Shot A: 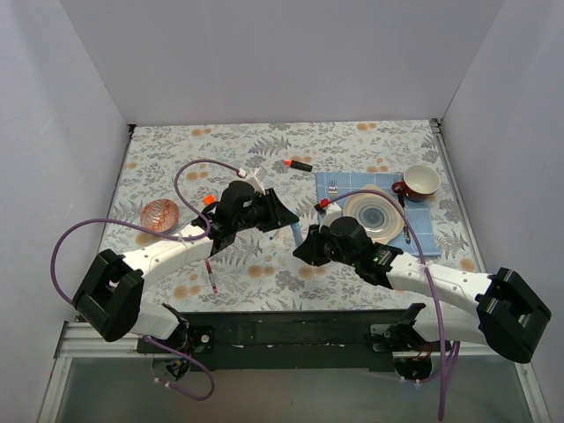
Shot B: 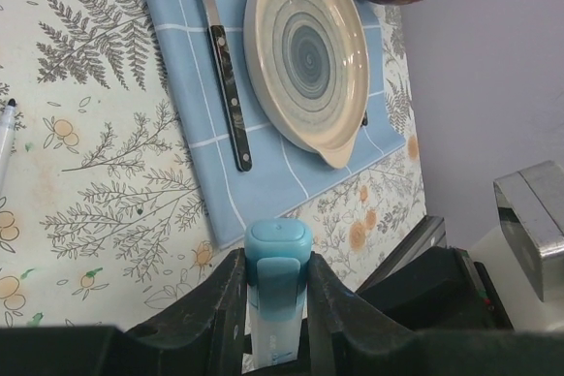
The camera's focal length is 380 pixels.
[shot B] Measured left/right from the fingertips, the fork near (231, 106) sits 1.5 inches to the left.
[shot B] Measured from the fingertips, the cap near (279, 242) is 0.8 inches away.
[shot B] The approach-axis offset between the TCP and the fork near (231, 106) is 7.1 inches.
